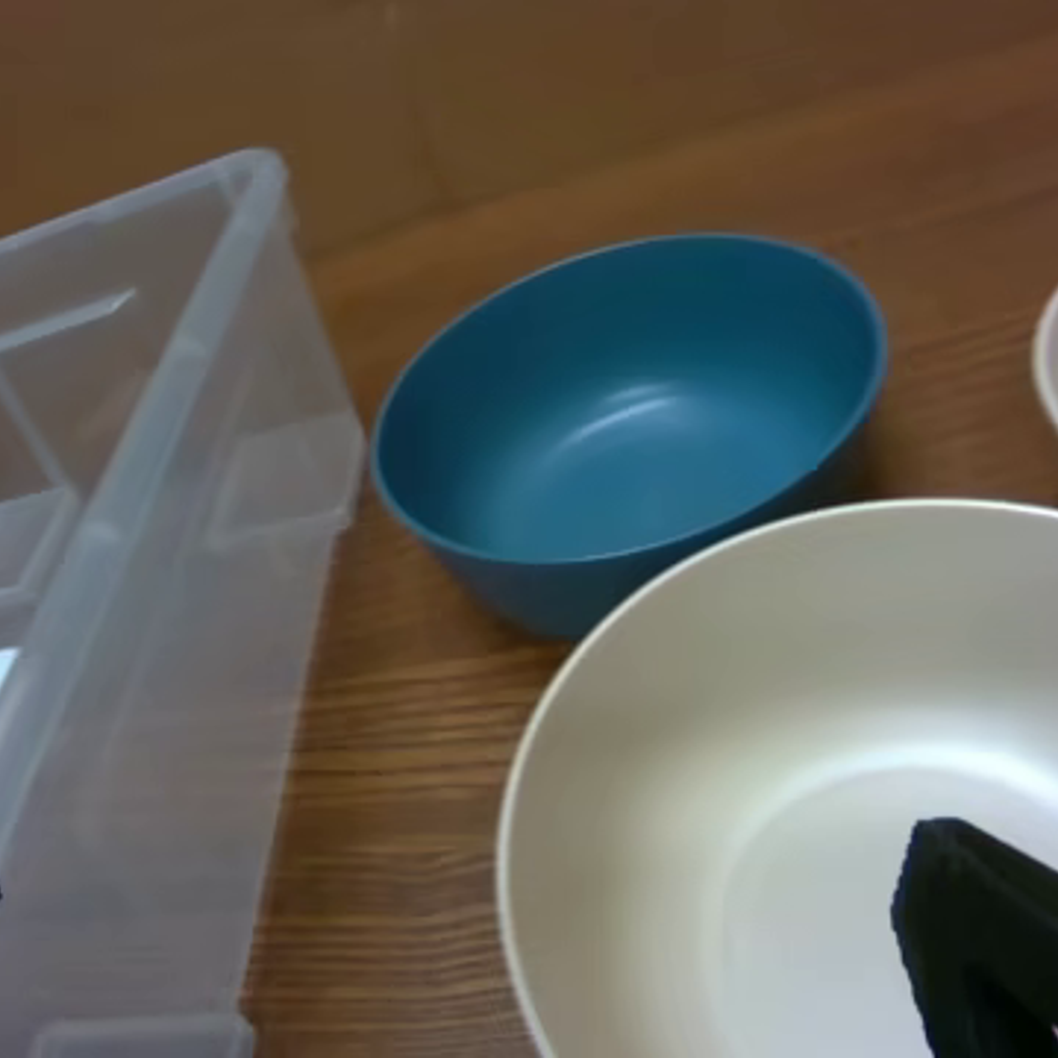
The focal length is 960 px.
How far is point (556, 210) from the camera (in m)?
0.56
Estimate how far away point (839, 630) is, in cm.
24.7
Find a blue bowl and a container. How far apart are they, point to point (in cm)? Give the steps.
Blue bowl: at (627, 412), depth ≈ 38.5 cm
Container: at (33, 445), depth ≈ 49.4 cm
Gap in the image plane ≈ 28.5 cm
Depth gap = 49.4 - 38.5 = 10.9 cm
Distance = √(gap in the image plane² + depth gap²) = √(28.5² + 10.9²) = 30.5 cm
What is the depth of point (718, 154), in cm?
54.1
